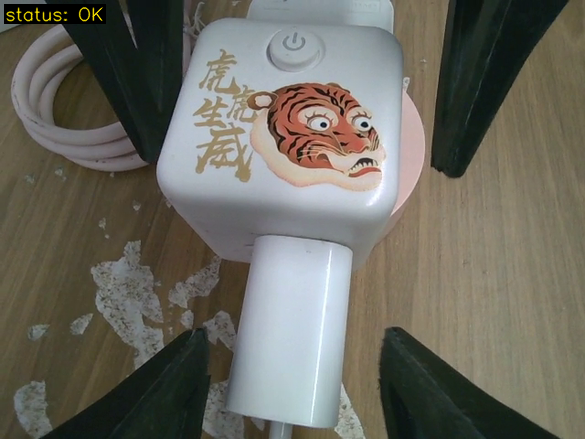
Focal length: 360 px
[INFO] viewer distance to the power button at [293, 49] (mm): 89
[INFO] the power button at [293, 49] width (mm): 14
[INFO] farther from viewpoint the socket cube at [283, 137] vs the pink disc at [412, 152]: pink disc
